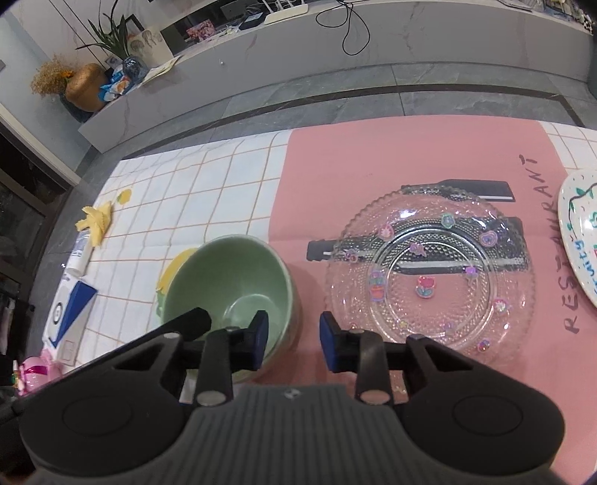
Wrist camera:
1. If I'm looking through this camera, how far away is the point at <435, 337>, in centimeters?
15.6 cm from the camera.
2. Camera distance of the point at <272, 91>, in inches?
Roughly 43.3 in.
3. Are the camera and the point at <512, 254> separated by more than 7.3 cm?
yes
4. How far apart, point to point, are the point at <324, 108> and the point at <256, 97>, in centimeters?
I get 38.7 cm.
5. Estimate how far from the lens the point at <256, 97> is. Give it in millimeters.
That's 1123 mm.
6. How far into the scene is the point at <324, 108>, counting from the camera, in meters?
It's 0.924 m away.
